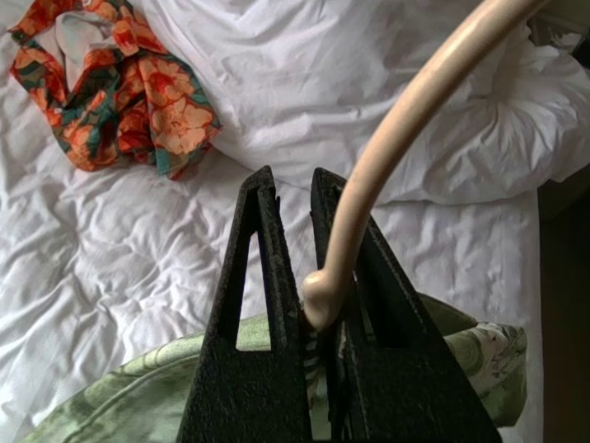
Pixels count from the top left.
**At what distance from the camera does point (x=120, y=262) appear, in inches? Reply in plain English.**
Point (x=120, y=262) has a depth from the camera of 29.1 inches.

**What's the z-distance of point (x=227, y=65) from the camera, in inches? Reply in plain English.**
The camera is separated from point (x=227, y=65) by 31.8 inches.

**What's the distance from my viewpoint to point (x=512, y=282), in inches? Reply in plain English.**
The camera sees point (x=512, y=282) at a depth of 35.4 inches.

